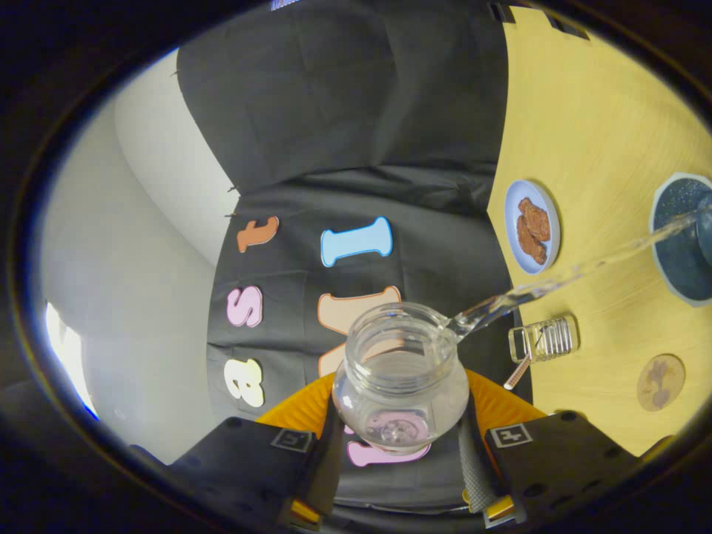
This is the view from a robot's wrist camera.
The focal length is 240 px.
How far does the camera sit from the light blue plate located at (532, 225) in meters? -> Around 0.407 metres.
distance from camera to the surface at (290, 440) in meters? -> That's 0.064 metres.
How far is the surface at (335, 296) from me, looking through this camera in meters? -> 0.875 metres, roughly.
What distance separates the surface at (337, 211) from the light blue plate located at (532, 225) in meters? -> Approximately 0.883 metres.
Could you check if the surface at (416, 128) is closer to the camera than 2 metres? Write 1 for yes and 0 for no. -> 1
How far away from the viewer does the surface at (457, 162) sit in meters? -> It's 0.959 metres away.
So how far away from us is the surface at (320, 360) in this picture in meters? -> The depth is 0.771 metres.
